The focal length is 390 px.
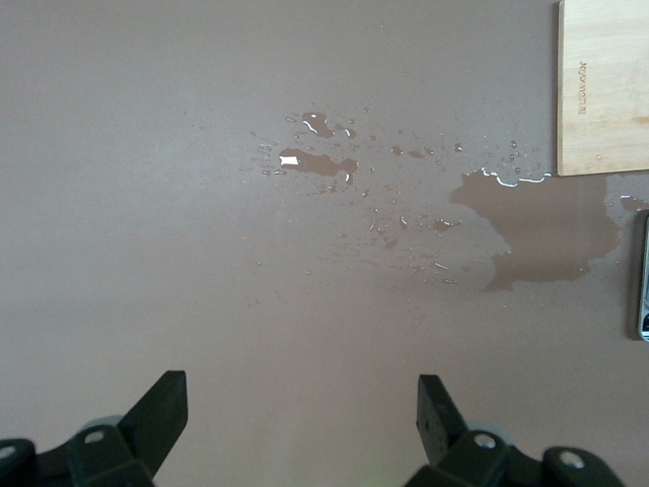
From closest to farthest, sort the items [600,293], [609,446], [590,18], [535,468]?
[535,468] < [590,18] < [600,293] < [609,446]

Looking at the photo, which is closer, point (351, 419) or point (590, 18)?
point (590, 18)

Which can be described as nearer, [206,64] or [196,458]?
[206,64]

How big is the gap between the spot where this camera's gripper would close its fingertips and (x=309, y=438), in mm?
564

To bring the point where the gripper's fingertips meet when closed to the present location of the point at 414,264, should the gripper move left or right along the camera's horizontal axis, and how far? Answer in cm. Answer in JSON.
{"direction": "right", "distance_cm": 14.4}

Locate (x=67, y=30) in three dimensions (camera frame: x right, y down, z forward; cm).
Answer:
(-38.4, -32.0, 57.5)

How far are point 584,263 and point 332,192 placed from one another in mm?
401

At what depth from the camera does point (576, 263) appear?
1.958 ft

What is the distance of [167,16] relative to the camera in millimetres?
567

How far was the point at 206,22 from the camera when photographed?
0.566 metres

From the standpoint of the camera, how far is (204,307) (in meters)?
0.635

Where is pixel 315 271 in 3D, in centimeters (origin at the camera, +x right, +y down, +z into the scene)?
(-1.9, 3.7, 61.7)

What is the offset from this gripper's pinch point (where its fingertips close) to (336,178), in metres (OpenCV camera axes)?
(0.023, -0.167, 0.429)

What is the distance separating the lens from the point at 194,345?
647 mm

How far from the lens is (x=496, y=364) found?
0.628m

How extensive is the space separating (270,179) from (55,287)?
401mm

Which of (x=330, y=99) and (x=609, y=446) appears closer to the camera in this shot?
(x=330, y=99)

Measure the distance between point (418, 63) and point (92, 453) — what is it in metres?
0.593

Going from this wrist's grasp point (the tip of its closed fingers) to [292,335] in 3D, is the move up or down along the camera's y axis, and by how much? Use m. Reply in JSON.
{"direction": "down", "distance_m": 0.079}

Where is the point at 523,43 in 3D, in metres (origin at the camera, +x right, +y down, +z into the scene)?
(0.277, -0.289, 0.550)

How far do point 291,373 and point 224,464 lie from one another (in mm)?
210

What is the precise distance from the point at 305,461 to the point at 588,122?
2.260 feet

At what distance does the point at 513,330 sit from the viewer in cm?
61.8

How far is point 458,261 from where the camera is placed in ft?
1.984

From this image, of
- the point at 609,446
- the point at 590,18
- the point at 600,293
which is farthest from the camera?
the point at 609,446

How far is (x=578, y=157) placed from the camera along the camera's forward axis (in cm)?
55.7

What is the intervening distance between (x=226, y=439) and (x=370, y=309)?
33.8 cm
